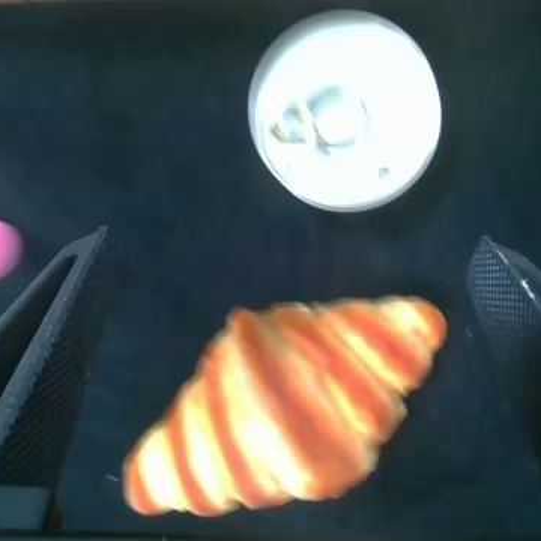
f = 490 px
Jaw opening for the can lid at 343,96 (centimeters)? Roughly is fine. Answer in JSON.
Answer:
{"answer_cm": 7}
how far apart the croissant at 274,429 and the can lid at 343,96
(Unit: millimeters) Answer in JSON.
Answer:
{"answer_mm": 122}
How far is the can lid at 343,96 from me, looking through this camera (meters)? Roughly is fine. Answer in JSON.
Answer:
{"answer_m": 0.18}
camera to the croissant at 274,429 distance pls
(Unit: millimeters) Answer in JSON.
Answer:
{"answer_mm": 176}
